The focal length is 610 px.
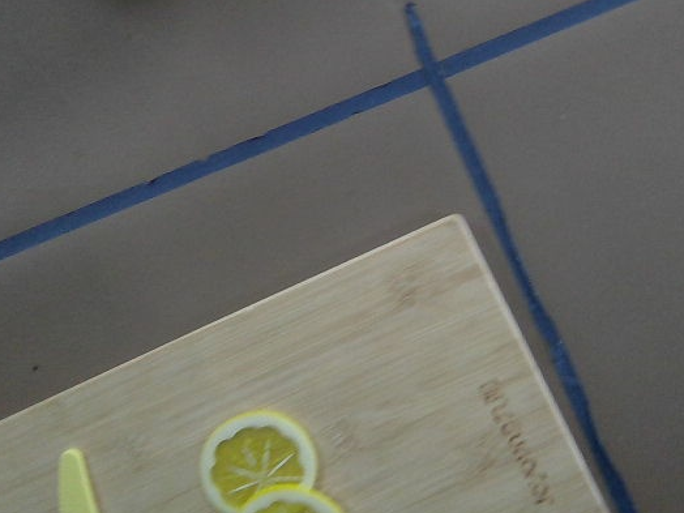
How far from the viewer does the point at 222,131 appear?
0.335 m

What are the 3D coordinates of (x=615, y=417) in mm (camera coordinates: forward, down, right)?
(315, 85, 145)

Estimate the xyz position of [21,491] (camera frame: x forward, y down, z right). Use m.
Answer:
(0.317, 0.122, -0.167)

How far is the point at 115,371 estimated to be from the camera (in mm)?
318

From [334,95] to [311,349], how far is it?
13.7 centimetres

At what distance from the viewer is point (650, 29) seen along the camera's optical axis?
12.79 inches

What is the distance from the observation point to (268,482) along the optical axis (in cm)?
30.7

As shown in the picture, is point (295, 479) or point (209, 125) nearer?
point (295, 479)

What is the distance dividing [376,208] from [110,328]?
15.8cm

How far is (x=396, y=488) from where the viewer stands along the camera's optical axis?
0.305m

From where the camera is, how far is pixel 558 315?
0.320m

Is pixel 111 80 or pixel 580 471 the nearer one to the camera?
pixel 580 471

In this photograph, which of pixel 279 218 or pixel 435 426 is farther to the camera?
pixel 279 218

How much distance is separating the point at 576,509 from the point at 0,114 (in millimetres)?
372

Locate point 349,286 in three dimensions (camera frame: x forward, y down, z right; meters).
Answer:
(0.312, 0.015, 0.004)

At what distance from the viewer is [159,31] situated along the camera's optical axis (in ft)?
1.115

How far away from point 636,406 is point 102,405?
0.280 metres

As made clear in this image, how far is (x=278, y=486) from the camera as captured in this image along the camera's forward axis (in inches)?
12.07

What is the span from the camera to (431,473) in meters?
0.304

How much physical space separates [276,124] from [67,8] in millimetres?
133

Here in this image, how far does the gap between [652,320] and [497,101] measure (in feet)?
0.470
